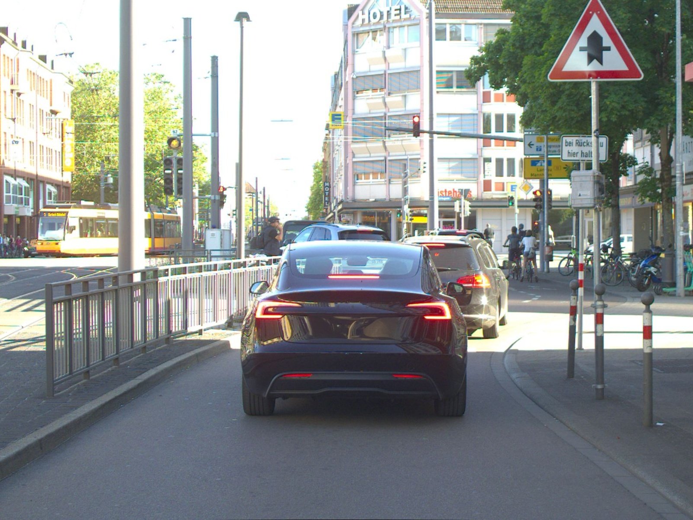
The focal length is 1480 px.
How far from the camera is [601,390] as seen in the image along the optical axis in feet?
45.4

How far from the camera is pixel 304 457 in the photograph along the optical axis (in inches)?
395

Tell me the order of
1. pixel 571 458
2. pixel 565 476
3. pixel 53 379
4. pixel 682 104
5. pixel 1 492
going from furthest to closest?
pixel 682 104 > pixel 53 379 > pixel 571 458 > pixel 565 476 > pixel 1 492

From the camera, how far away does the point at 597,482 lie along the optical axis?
9.14 meters

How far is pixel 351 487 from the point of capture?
29.3 ft

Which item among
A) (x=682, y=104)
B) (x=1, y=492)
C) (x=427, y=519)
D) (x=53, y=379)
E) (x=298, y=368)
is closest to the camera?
(x=427, y=519)

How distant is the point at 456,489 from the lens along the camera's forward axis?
29.6 feet

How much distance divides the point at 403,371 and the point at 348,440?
2.34 feet

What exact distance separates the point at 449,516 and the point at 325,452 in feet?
7.78

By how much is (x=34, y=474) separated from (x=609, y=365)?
28.5 ft

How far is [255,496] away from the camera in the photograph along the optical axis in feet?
28.2

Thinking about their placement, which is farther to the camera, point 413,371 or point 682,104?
point 682,104

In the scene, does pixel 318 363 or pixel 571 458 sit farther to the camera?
pixel 318 363

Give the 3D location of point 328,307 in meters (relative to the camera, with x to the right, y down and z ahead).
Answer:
(-0.14, 0.36, 11.25)

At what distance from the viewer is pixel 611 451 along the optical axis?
33.8 ft

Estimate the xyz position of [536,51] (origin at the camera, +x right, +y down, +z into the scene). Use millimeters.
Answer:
(5652, -6157, 44097)

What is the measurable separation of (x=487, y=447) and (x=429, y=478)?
137 centimetres

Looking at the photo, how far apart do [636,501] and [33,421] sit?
4.69 m

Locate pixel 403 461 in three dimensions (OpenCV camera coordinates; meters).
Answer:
(0.39, 1.36, 10.09)

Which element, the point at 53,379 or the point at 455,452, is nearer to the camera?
the point at 455,452

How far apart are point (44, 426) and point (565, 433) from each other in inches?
155

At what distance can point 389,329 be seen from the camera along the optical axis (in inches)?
446

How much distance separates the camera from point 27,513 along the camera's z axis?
8127mm
